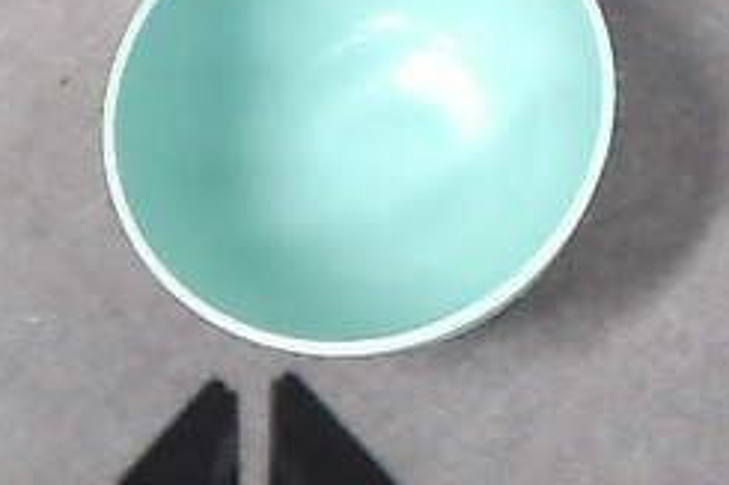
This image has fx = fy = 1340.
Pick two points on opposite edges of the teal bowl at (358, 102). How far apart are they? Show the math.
Physical span ≈ 12.1 cm
Edge pixels: (105, 114), (611, 114)
Span in pixels = 611 − 105 = 506 px
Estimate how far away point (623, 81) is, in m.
0.35
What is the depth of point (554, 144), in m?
0.33
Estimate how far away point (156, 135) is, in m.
0.35
